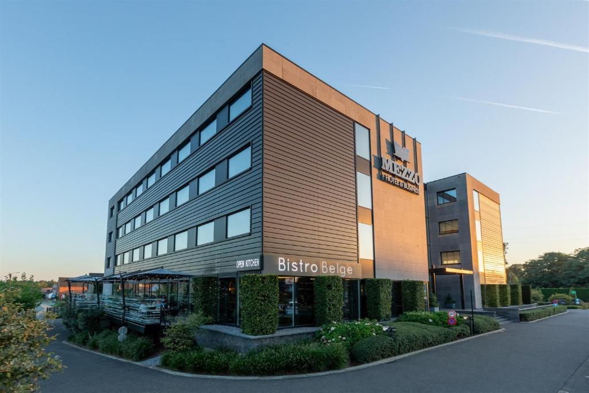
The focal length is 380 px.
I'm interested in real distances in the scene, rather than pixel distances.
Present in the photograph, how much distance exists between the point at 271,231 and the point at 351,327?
506 centimetres

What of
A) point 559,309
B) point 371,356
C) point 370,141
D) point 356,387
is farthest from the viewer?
point 559,309

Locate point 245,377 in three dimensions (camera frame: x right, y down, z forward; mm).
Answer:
(-1491, 5542, 11781)

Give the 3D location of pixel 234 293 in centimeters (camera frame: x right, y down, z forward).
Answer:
(-271, 442, 1747)

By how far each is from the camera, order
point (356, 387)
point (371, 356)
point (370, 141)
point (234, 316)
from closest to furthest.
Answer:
point (356, 387), point (371, 356), point (234, 316), point (370, 141)

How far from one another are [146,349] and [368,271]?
11768 millimetres

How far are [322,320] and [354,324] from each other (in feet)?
4.87

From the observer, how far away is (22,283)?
25156mm

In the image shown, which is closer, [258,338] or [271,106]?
[258,338]

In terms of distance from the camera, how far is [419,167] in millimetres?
27797

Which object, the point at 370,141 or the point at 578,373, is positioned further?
the point at 370,141

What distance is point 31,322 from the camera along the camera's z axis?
6.22m

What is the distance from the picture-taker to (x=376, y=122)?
80.3 feet

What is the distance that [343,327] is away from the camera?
15578 mm

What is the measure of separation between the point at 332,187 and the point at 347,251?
345cm

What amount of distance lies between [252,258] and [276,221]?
186 cm

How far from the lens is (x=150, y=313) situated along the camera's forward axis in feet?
61.0

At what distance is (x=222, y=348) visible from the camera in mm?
15227

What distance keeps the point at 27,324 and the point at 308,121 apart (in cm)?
1551

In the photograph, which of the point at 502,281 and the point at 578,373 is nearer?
the point at 578,373

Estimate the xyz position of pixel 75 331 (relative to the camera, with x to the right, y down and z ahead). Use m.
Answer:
(-13.57, 8.38, 23.81)

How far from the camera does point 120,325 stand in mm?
22391

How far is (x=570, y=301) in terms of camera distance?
47.8 meters
